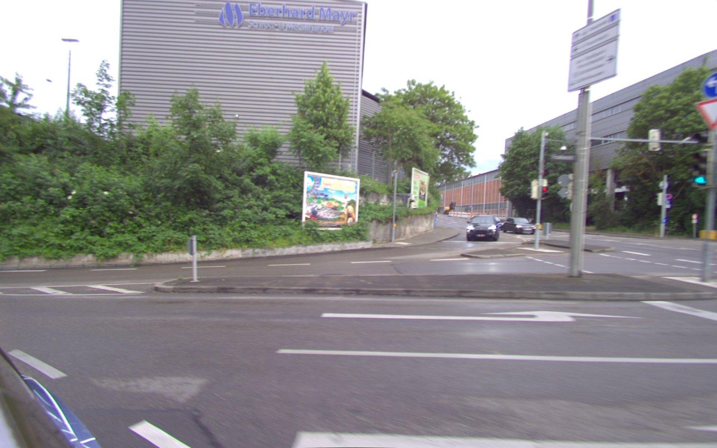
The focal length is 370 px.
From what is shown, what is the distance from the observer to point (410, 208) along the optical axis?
89.0ft

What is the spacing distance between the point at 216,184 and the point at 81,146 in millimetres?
8628

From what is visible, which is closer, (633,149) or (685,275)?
(685,275)

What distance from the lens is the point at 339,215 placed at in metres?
20.1

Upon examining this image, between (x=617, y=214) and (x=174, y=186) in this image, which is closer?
(x=174, y=186)

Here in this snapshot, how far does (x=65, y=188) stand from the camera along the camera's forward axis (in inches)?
606

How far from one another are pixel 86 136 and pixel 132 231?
5434 mm

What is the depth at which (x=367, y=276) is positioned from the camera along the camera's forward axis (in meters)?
10.5

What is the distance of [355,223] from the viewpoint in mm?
20961

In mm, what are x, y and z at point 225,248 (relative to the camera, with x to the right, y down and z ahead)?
(-5479, 1072, 16017)

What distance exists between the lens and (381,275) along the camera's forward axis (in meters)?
10.9

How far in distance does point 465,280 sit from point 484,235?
16.5 m

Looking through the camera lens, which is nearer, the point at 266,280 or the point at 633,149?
the point at 266,280

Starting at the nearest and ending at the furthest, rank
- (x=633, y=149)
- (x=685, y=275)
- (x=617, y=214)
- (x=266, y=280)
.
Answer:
(x=266, y=280) < (x=685, y=275) < (x=633, y=149) < (x=617, y=214)

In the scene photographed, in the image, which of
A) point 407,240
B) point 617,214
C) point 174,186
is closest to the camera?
point 174,186

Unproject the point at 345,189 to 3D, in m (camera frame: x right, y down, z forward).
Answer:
(-0.38, -1.79, 20.37)

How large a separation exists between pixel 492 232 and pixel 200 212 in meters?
17.5

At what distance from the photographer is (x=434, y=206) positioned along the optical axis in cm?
3163

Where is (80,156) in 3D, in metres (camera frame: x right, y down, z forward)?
(-12.70, -3.01, 17.34)

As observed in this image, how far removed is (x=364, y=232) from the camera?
20.6 m

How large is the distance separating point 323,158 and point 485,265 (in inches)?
448

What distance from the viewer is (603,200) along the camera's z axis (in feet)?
141

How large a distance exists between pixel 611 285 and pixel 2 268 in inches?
733
